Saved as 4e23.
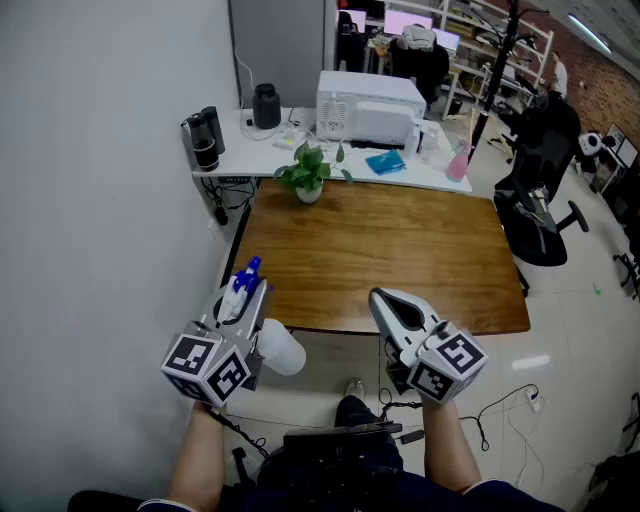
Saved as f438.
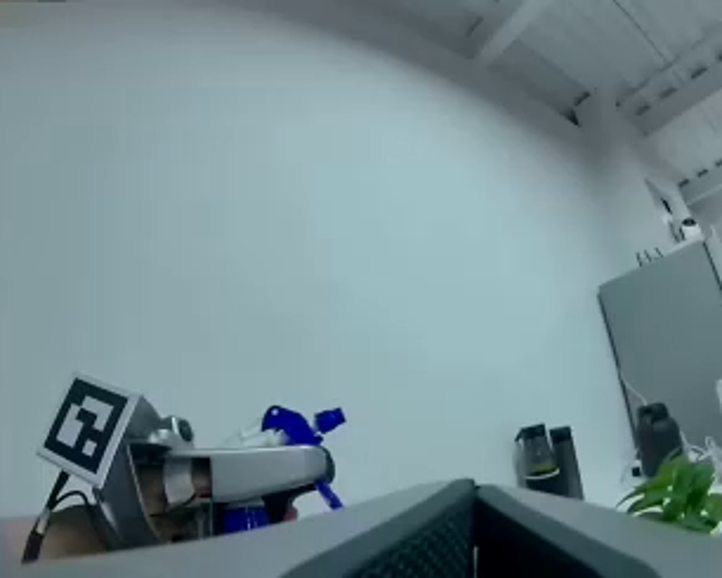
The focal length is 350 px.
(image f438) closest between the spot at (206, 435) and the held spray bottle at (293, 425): the held spray bottle at (293, 425)
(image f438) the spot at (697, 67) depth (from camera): 138.6 cm
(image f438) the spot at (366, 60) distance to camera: 122.2 cm
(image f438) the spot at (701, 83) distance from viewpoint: 141.9 cm
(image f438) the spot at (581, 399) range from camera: 100.1 cm
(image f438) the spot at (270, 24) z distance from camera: 110.1 cm
